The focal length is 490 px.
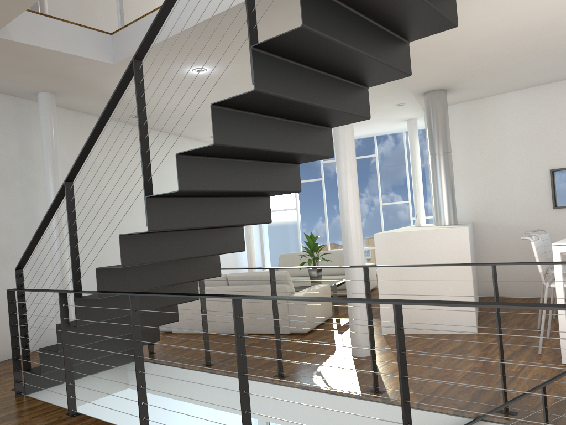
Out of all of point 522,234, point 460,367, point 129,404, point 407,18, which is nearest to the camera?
point 407,18

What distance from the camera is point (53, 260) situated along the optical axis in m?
4.57

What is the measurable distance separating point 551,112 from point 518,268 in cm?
165

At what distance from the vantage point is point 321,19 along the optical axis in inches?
71.6

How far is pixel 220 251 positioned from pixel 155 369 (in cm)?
143

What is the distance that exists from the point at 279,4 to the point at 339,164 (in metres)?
1.13

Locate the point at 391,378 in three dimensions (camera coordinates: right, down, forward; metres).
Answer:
(0.65, 0.92, 2.95)

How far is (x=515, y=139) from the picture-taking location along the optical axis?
206 inches

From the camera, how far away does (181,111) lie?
571cm

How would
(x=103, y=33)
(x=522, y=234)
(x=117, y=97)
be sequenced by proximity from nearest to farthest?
(x=117, y=97) → (x=103, y=33) → (x=522, y=234)

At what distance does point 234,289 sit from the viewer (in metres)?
4.58

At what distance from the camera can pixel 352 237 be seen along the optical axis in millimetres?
3476

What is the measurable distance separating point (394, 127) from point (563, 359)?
18.0 ft

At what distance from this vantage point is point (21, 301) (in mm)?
3263

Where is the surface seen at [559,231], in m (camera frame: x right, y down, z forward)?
(2.83, 0.06, 5.03)

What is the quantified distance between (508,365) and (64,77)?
4.08 m

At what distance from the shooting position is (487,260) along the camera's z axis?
548 cm

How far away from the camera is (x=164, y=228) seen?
2.41 metres

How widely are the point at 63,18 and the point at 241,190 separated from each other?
405 cm

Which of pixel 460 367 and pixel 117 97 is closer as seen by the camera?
pixel 117 97

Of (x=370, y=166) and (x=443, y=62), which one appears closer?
(x=443, y=62)

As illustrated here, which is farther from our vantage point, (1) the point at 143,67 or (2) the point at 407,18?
(1) the point at 143,67

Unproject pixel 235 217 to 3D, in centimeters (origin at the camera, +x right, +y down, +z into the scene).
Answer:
(-27, -5, 280)
